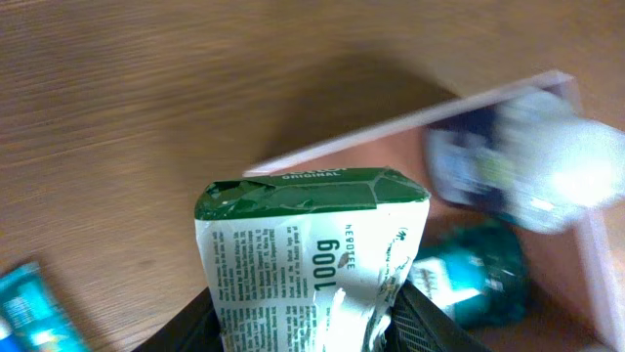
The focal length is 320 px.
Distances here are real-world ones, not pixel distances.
Question: Between point 550,238 and point 231,94, how far is it? Tell me briefly.
Answer: My estimate is 262 millimeters.

Question: From where this photo was taken, how far away is point 66,132? Tell me briefly.
Answer: It's about 228 millimeters away.

Question: What's the length of the vector from point 431,76 to point 34,94? Tell me briefly.
Answer: I'd say 303 millimeters.

